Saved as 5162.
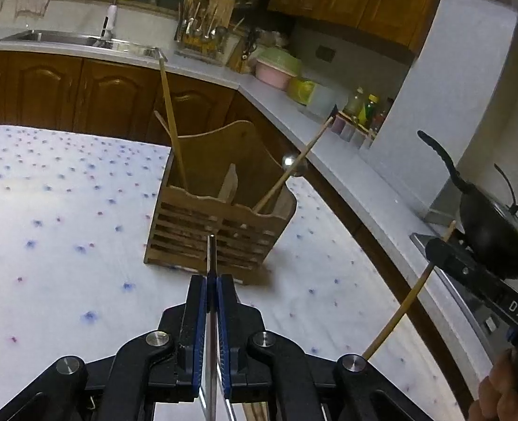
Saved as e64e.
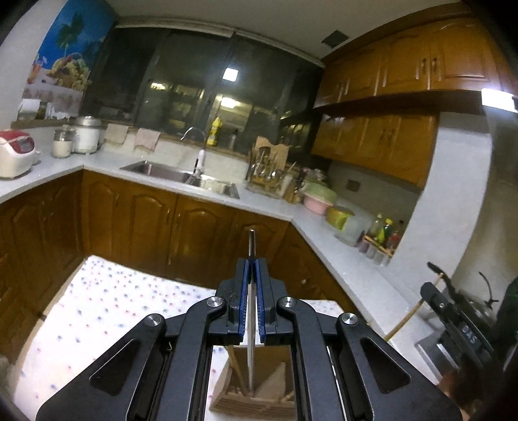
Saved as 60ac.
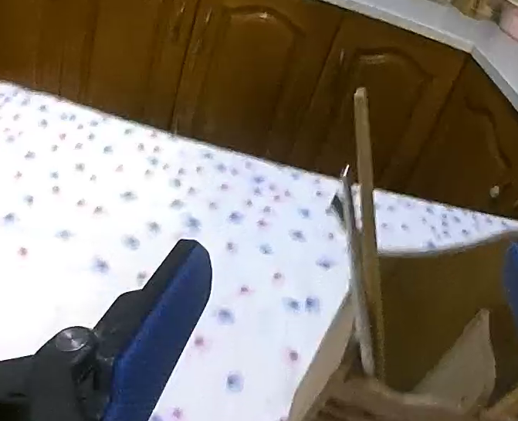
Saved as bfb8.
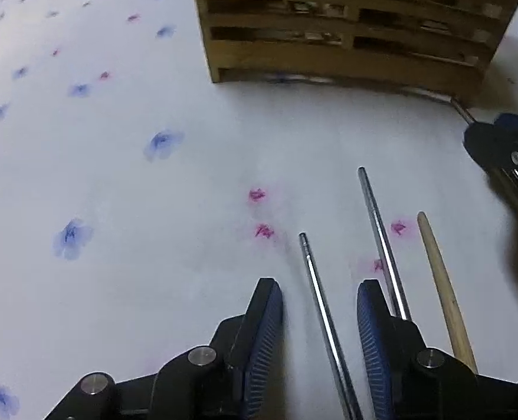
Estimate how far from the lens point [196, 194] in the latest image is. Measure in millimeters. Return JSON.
{"answer_mm": 149}
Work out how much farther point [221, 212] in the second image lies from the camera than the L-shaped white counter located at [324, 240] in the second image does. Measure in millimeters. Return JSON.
{"answer_mm": 159}
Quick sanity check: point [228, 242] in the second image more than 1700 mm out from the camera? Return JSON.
{"answer": false}
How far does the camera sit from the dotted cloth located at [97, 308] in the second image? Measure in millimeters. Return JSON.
{"answer_mm": 295}
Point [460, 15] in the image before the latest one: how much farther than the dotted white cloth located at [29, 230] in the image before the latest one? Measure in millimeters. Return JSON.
{"answer_mm": 983}
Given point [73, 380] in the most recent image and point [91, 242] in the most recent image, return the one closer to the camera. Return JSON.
{"answer": "point [73, 380] in the most recent image"}
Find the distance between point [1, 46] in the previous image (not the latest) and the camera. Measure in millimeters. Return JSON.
{"answer_mm": 1202}
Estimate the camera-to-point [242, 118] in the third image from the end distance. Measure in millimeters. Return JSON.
{"answer_mm": 1657}
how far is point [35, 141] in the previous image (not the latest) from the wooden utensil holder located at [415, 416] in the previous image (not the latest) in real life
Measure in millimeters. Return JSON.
{"answer_mm": 407}
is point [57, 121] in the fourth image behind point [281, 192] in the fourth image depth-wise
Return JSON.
{"answer": true}
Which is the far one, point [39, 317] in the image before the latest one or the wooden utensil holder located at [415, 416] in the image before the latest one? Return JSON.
{"answer": "point [39, 317] in the image before the latest one"}
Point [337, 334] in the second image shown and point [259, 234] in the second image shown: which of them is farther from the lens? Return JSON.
{"answer": "point [259, 234] in the second image shown"}
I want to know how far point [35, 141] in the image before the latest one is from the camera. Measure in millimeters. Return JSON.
{"answer_mm": 438}
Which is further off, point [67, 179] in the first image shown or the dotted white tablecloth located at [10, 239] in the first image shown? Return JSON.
{"answer": "point [67, 179] in the first image shown"}
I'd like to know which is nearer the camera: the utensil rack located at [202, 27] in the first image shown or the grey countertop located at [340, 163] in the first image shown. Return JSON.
{"answer": "grey countertop"}
